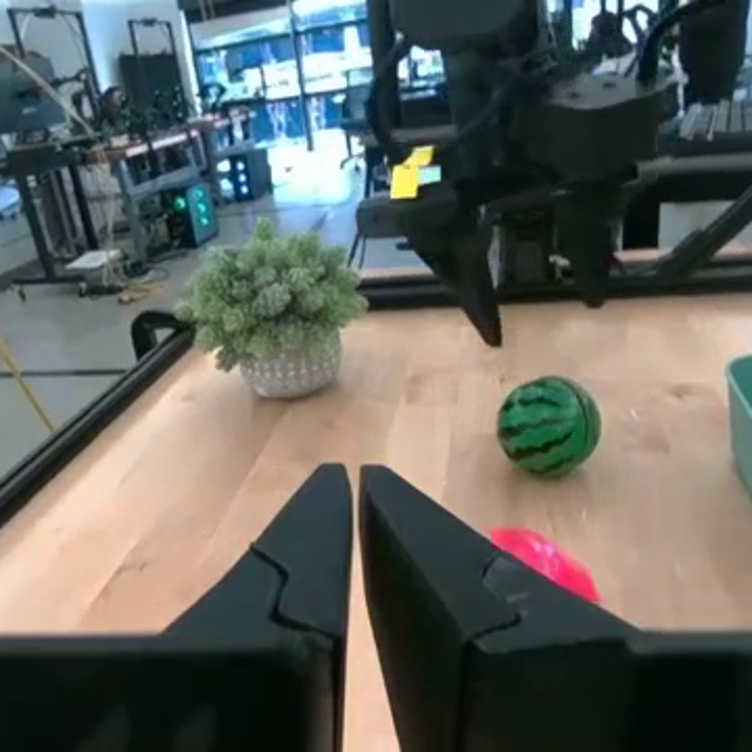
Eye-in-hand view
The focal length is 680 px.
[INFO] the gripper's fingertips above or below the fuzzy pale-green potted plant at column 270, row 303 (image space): below
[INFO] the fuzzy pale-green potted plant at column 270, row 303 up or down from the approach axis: down
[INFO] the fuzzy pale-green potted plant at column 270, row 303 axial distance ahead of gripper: 415 mm
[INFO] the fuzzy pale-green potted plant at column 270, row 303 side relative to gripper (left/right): left
